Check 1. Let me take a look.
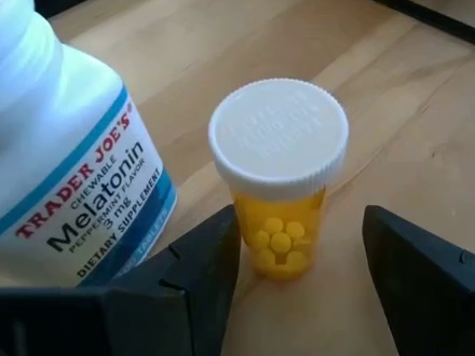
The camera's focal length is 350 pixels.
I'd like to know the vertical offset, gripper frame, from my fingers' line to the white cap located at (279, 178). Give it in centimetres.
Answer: up: 3
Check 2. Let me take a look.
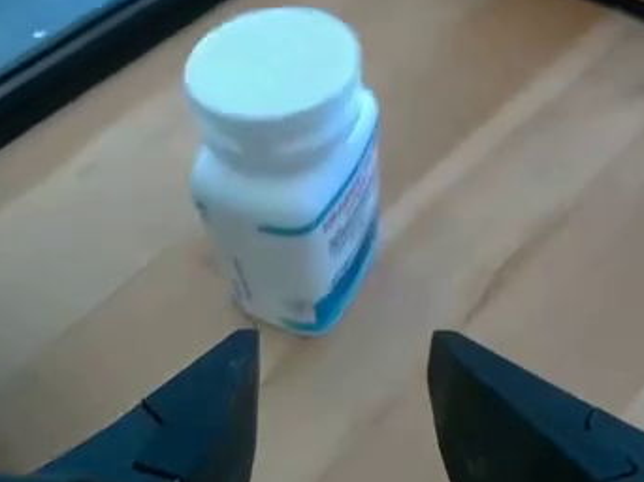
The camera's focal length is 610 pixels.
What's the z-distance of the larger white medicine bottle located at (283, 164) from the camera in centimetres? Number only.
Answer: 14
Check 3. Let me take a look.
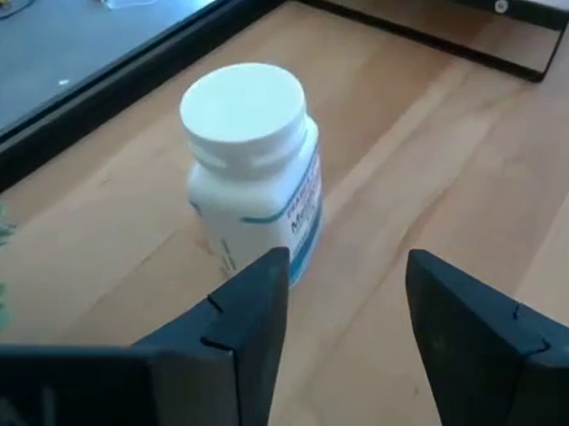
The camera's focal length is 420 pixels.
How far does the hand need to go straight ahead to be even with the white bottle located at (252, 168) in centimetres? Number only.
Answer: 3
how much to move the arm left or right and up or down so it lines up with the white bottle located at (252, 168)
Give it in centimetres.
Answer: left: 3 / up: 2
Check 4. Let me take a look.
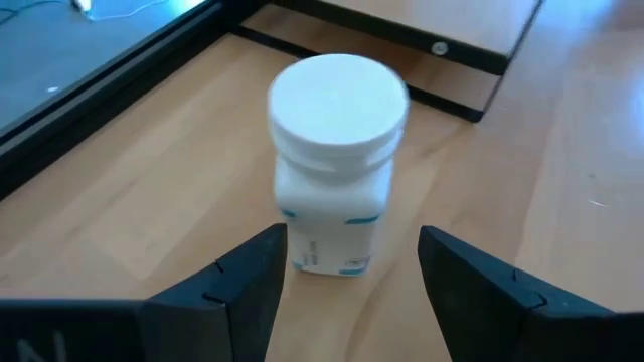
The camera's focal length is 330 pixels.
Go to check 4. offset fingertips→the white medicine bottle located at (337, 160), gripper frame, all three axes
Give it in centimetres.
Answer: left: 1 / up: 3 / back: 1
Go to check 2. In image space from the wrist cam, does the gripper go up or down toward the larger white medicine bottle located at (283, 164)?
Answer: up
